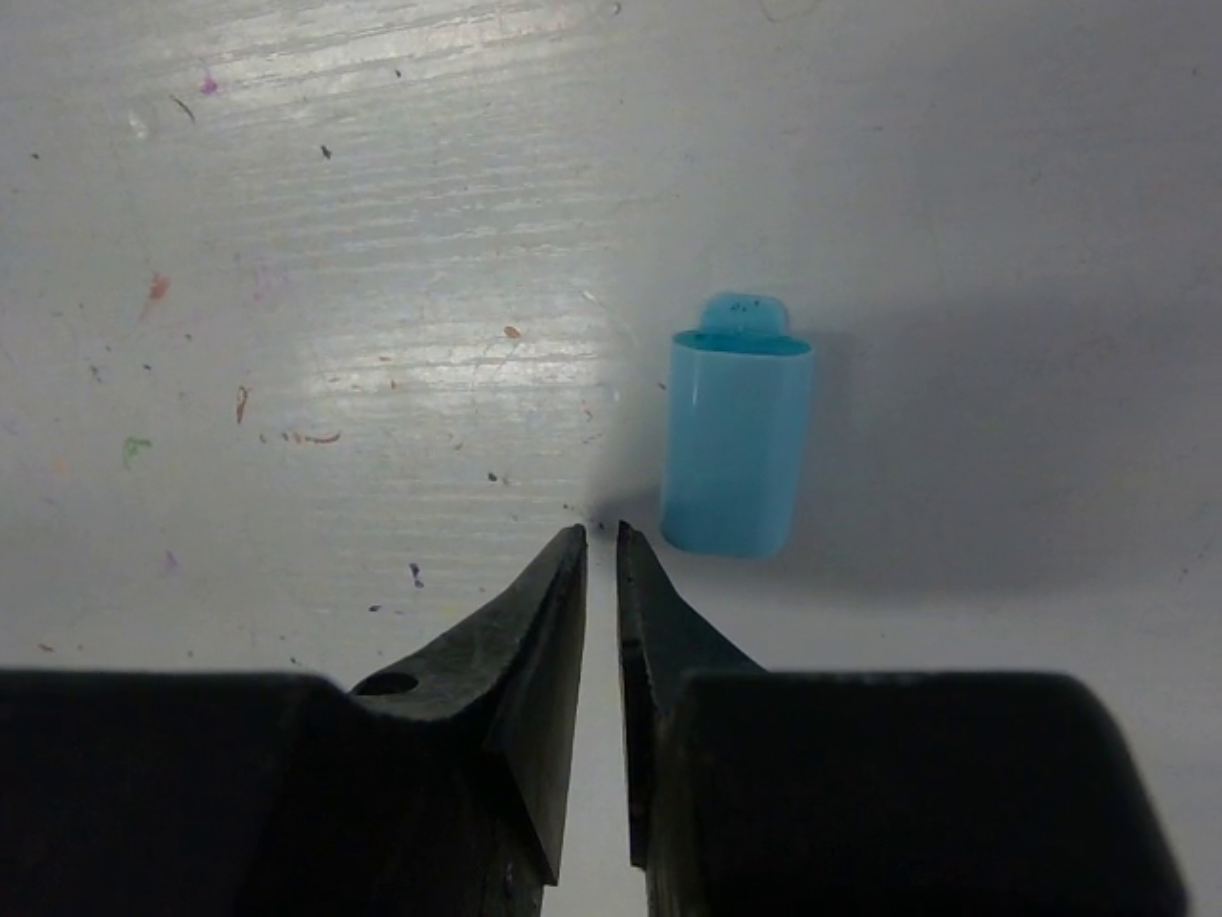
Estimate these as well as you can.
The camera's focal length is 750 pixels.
(1) Does the stubby light blue cap at 739,386 measure wider than 4.9 centimeters across? (Y/N)
Solution: N
(2) What's the physical length of the stubby light blue cap at 739,386?
Solution: 4.7 centimeters
(3) What's the z-distance of the stubby light blue cap at 739,386 from the camera?
Solution: 12.4 centimeters
